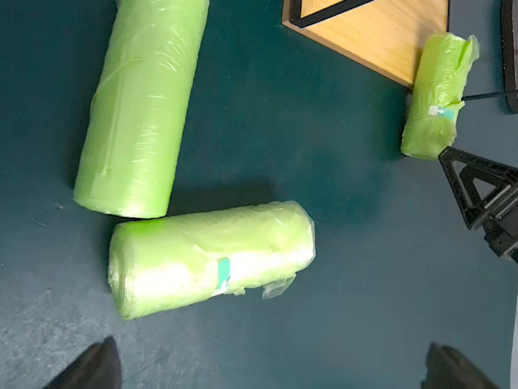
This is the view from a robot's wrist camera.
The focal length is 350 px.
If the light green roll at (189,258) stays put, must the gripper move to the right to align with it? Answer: no
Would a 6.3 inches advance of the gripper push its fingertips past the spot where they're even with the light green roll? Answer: yes
